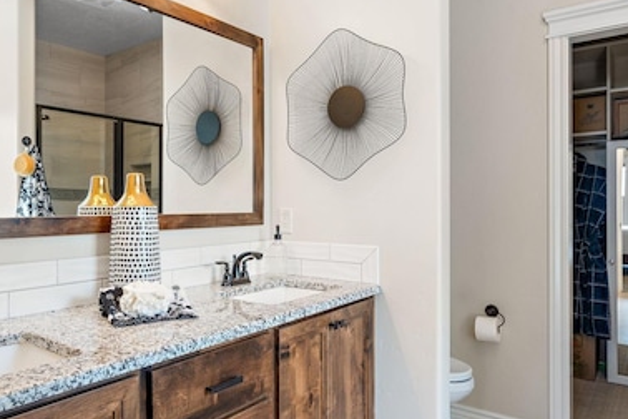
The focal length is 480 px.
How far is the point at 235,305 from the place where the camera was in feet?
5.40

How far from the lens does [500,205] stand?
2.86 m

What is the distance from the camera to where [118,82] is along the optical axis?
1.69 m

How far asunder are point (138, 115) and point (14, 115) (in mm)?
473

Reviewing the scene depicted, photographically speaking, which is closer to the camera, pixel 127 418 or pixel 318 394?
pixel 127 418

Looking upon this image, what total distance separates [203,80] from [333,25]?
0.66m

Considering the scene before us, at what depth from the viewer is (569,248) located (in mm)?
2689

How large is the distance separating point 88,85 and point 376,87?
1.16 m

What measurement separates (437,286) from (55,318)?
4.58ft

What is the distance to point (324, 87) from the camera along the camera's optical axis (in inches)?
88.0

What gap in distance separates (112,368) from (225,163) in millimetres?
1289

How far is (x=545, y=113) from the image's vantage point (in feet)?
8.89

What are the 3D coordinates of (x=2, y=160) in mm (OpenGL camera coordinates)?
(-938, 147, -1337)

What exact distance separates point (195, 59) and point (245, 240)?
0.86 meters

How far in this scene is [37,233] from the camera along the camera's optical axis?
142cm

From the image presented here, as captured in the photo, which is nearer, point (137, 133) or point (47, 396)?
point (47, 396)

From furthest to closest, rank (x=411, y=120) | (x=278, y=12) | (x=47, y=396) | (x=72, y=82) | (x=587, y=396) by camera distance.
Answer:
(x=587, y=396), (x=278, y=12), (x=411, y=120), (x=72, y=82), (x=47, y=396)

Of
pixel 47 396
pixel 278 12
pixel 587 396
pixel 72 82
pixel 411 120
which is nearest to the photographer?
pixel 47 396

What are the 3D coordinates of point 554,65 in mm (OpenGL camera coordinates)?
(1242, 760, -2683)

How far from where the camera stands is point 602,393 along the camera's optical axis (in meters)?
3.53

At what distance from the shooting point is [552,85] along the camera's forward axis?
268 cm

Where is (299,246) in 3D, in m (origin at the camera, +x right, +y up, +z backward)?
(-0.08, -0.18, -2.32)

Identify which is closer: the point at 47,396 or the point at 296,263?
the point at 47,396
